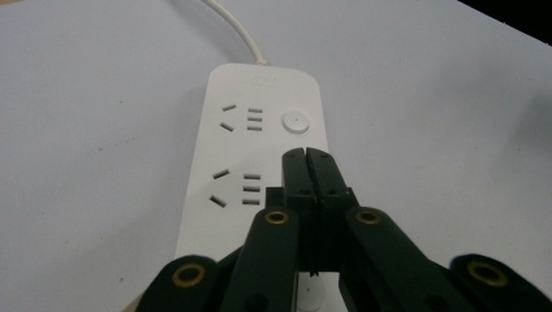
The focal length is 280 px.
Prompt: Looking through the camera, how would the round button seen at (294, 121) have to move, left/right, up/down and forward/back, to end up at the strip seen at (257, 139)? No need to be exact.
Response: 0.02 metres to the left / 0.01 metres down / 0.01 metres back

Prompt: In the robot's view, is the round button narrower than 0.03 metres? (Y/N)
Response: Y

